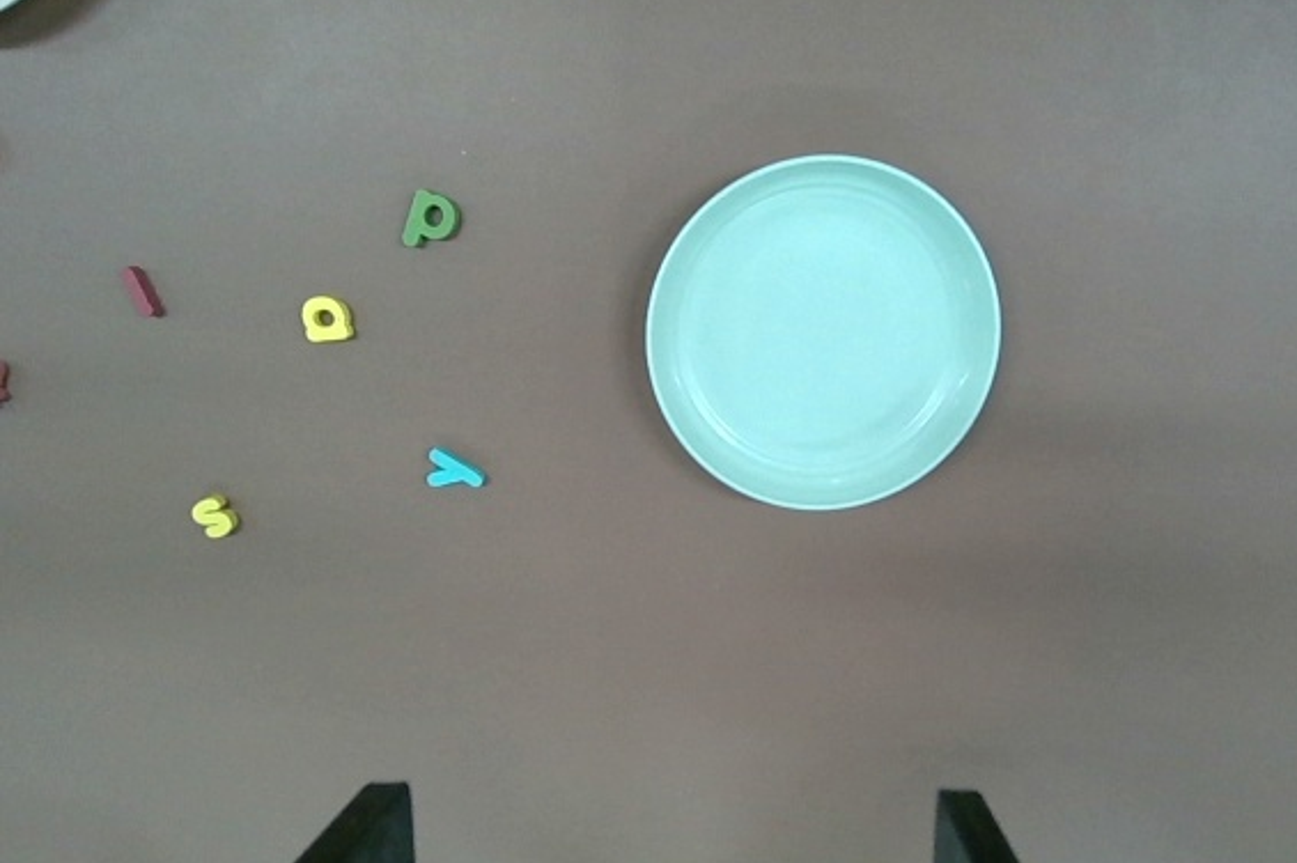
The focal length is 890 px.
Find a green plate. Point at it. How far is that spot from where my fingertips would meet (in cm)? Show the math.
Where the fingertips would meet: at (681, 808), depth ≈ 16.4 cm
Green plate: at (822, 331), depth ≈ 51.6 cm
Ahead = object depth - fingertip depth = 51.6 - 16.4 = 35.2 cm
Right of the fingertips ≈ 5.9 cm
Down from the fingertips ≈ -14.9 cm
Straight-line distance = √(ahead² + right² + down²) = √(35.2² + 5.9² + (-14.9)²) = 38.7 cm
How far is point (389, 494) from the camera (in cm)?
54.5
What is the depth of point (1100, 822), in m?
0.63
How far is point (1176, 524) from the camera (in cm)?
56.3
